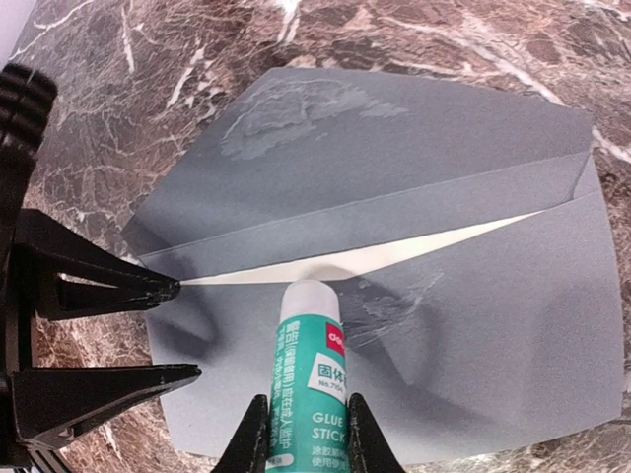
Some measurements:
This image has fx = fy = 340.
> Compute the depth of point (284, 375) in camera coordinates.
91 millimetres
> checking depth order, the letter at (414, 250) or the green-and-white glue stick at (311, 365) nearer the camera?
the green-and-white glue stick
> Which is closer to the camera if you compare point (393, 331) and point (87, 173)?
point (393, 331)
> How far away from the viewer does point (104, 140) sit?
188 millimetres
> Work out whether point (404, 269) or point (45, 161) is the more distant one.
point (45, 161)
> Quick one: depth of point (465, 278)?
114 millimetres
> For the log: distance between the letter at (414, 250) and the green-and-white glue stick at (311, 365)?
59 millimetres
